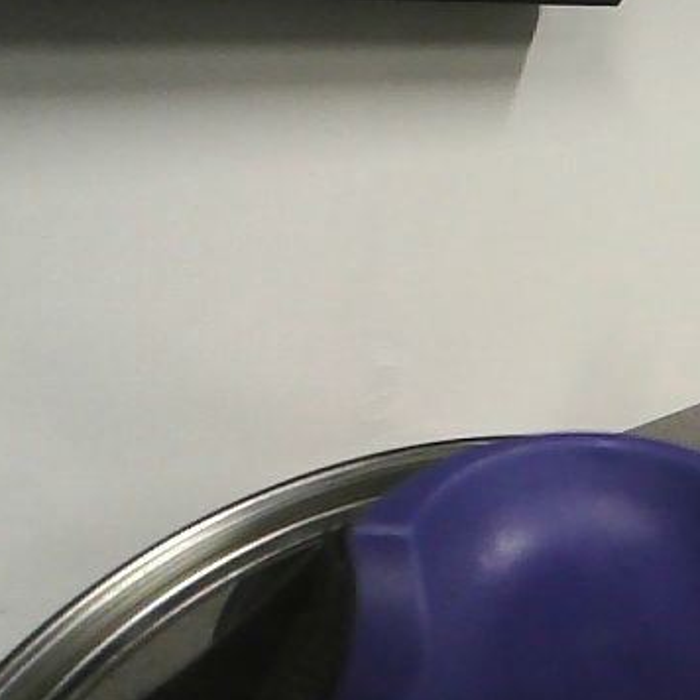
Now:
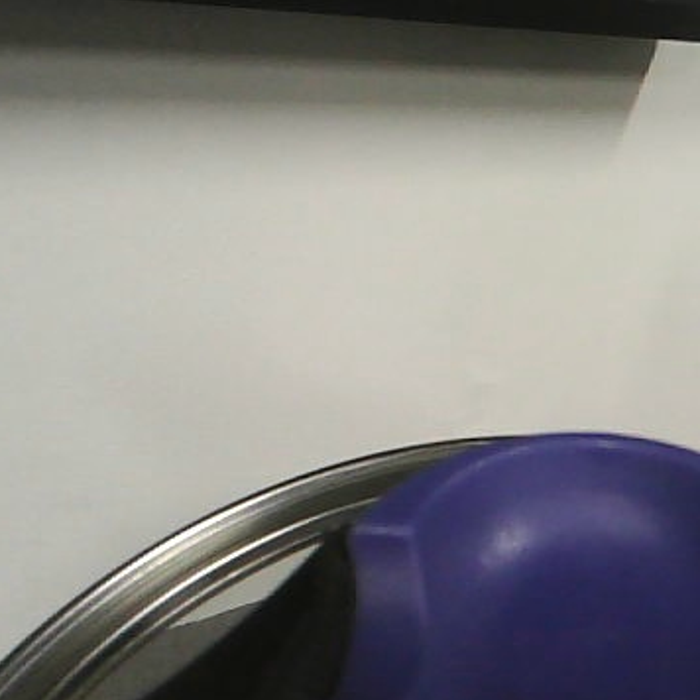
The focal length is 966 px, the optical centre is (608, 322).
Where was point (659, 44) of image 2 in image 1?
[541, 9]
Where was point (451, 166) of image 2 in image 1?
[334, 146]
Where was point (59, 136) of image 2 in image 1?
out of view
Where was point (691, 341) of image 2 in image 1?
[600, 308]
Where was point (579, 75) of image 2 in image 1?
[461, 46]
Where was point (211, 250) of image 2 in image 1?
[81, 249]
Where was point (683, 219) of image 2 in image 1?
[582, 186]
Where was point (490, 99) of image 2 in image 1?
[370, 74]
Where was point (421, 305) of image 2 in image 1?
[316, 292]
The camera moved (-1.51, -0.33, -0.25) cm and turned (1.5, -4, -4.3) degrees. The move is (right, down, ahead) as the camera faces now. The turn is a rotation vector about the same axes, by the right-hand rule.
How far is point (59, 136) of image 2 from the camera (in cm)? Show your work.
Match in image 1: out of view, so can't triangulate
Estimated depth ≈ 38.9 cm
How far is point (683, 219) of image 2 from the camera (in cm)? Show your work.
Match in image 1: (582, 186)
Lens distortion: small
With the camera's turn undone = (582, 186) rotated by (-1.5, 4, 4.3) degrees = (659, 213)
Disparity in x = 659 − 683 = -24 px
Pixels from centre = 659 − 608 = 51 px
Depth = (focal length × move right − pixels from centre × move ahead) / disparity = (966 × (-1.51) − 51 × (-0.25)) / (-24) = (-1458.66 − (-12.75)) / (-24) = -1445.91 / (-24) = 60.2 cm
